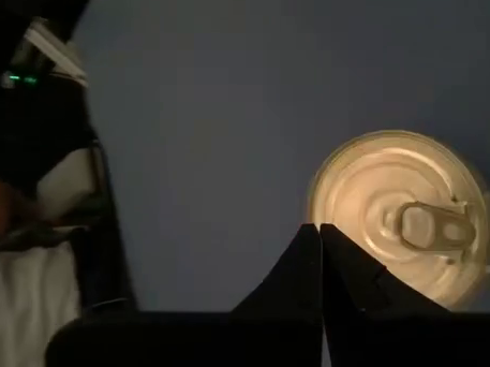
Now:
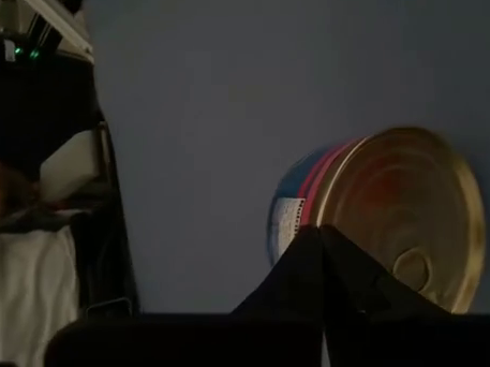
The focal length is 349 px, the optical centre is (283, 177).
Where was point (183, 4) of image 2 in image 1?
[164, 34]
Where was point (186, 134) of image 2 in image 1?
[171, 146]
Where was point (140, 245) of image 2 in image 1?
[136, 248]
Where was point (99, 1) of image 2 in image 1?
[89, 31]
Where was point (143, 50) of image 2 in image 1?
[130, 74]
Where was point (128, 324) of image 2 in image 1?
on the gripper
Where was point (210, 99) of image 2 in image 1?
[191, 115]
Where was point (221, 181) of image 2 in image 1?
[203, 185]
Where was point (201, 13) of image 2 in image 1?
[179, 41]
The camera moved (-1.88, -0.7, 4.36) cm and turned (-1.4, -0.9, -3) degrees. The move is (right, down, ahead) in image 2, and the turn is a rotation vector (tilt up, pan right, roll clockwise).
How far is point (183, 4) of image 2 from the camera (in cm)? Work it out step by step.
Same point in image 1: (164, 34)
Lens distortion: small
With the camera's turn undone = (164, 34) rotated by (1.4, 0.9, 3) degrees = (177, 19)
Shift in y = 19 - 4 = 15 px
Pixels from centre = 19 - 177 = -158 px
Depth = (focal length * move down - pixels from centre * move ahead) / shift = (349 * (-0.7) - (-158) * 4.36) / 15 = (-244.3 - (-688.88)) / 15 = 444.58 / 15 = 29.6 cm
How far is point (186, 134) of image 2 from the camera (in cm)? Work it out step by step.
Same point in image 1: (171, 146)
Lens distortion: small
With the camera's turn undone = (171, 146) rotated by (1.4, 0.9, 3) degrees = (179, 132)
Shift in x = 179 - 186 = -7 px, too small to triangulate
Depth ≈ 30.3 cm
